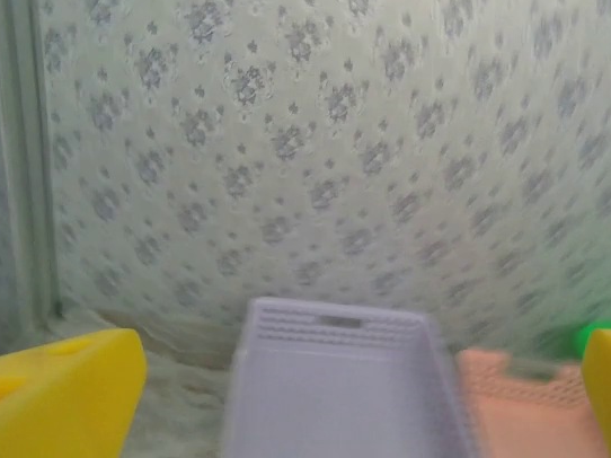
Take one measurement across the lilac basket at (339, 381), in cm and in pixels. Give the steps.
True size ~ 26.8 cm
Edge pixels: (232, 377), (454, 377)
Size in pixels = 454 - 232 = 222 px
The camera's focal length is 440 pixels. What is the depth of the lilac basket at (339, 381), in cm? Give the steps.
Distance from the camera = focal length * true size / size in pixels = 440 * 26.8 / 222 = 53.1 cm
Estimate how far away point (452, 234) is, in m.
0.644
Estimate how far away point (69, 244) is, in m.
0.620
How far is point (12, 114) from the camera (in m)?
0.513
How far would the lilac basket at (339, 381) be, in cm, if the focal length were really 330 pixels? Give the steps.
Distance from the camera = focal length * true size / size in pixels = 330 * 26.8 / 222 = 39.8 cm
